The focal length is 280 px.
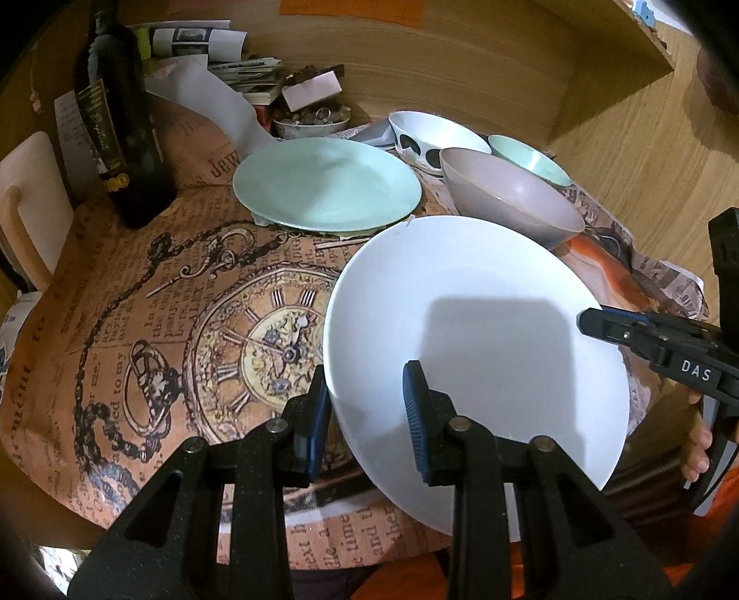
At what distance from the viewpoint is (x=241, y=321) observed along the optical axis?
15.7 centimetres

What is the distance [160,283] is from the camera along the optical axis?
0.166m

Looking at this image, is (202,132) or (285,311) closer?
(285,311)

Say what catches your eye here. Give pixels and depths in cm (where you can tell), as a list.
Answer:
- white spotted bowl (429,138)
- grey-pink bowl (508,194): 28.9 cm
- mint plate (325,184): 27.0 cm
- dark bottle (118,124)
- white plate (480,350): 15.0 cm
- mint bowl (530,156): 38.5 cm

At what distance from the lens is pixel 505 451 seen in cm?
6.7

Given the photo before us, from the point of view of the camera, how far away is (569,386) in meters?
0.138

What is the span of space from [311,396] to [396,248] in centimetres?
9.8

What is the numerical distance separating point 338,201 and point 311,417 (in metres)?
0.212

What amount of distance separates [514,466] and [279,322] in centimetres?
13.9

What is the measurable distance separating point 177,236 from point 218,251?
0.050 meters

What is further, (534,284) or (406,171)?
(406,171)

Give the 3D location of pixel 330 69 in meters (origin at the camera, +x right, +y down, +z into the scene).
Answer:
(-0.050, -0.296, 0.277)

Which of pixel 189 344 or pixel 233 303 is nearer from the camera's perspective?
pixel 189 344

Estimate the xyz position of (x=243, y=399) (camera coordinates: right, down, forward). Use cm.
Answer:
(-6.3, 5.2, 12.6)

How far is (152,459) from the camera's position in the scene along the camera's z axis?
0.094m

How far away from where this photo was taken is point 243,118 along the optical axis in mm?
244

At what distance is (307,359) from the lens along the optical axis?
146 millimetres

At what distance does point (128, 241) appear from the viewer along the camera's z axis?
20.3 cm
